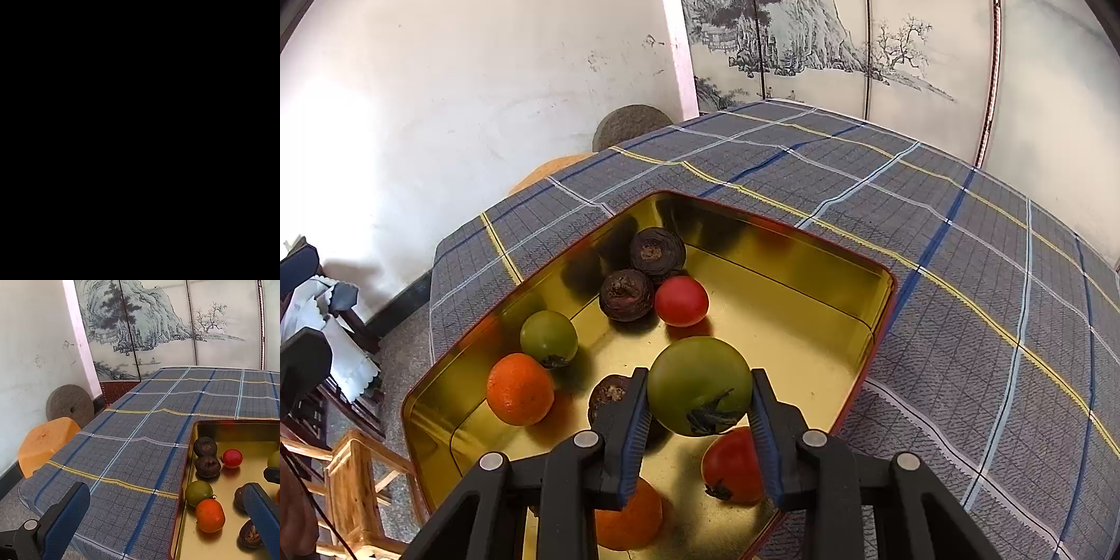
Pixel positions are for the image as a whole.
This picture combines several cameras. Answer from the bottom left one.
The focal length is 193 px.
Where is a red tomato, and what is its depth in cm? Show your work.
Position in the image: (232, 458)
Endpoints: (232, 448), (232, 469)
Span in the image = 469 - 448 = 21 px
Physical span ≈ 3.1 cm
Depth = focal length × physical span / span in the image = 193 × 3.1 / 21 = 28.5 cm
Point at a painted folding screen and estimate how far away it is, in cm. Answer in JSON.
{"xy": [197, 310], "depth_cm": 104.6}
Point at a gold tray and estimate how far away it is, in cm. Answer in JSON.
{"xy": [241, 430], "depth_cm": 31.9}
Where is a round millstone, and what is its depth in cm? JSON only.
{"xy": [70, 407], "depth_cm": 150.7}
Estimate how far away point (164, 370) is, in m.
0.76
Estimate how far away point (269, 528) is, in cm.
7.4
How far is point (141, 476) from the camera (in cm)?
30.8
